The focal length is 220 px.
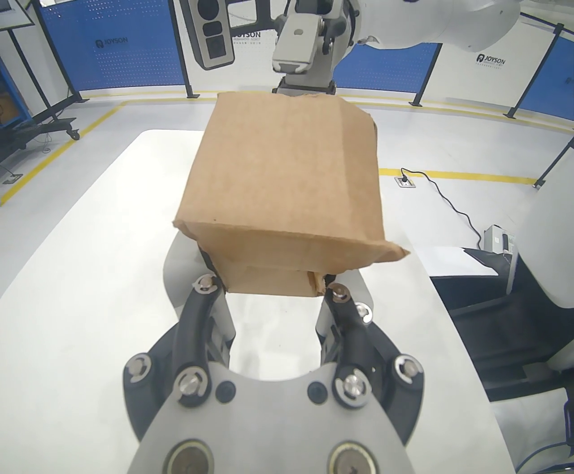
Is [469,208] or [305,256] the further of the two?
[469,208]

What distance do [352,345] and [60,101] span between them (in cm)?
392.0

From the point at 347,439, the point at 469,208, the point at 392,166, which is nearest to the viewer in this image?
the point at 347,439

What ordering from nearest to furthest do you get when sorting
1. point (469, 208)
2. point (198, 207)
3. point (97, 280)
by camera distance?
point (198, 207)
point (97, 280)
point (469, 208)

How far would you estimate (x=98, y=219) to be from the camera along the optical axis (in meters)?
0.352

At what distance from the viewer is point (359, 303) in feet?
0.306

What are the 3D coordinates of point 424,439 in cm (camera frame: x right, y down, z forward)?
(14.3, 18.7, 18.5)

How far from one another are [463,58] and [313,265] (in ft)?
12.665

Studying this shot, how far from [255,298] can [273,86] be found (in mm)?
3062

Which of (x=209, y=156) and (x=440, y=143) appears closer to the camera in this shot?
(x=209, y=156)

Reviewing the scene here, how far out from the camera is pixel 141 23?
207.9 centimetres

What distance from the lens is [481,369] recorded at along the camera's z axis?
49.8 cm

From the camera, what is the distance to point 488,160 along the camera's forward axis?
5.957 feet

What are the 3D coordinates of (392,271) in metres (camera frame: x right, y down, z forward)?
(0.177, 0.045, 0.318)

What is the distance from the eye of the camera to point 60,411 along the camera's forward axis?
0.595 ft

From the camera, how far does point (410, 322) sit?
0.873ft

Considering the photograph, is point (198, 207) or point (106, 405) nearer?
point (198, 207)

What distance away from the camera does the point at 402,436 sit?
5.5cm

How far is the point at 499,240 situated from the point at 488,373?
0.972 meters

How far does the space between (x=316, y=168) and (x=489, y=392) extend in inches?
32.14

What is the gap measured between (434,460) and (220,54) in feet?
1.395

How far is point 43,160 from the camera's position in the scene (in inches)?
64.48

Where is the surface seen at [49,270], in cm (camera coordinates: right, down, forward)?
(-31.7, 4.1, 28.2)
